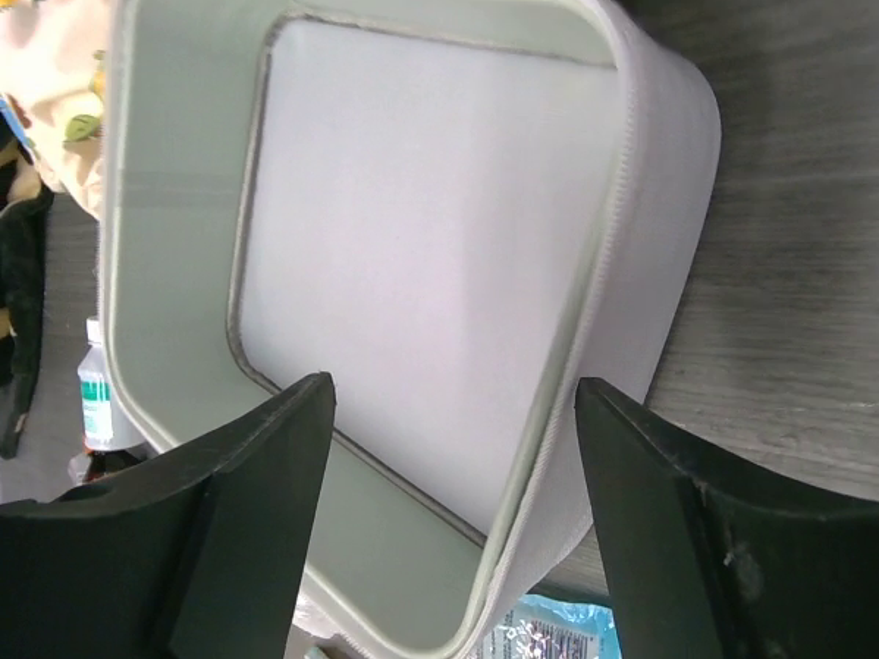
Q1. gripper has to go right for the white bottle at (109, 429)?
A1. no

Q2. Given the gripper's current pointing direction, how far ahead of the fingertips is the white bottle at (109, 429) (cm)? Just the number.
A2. 13.0

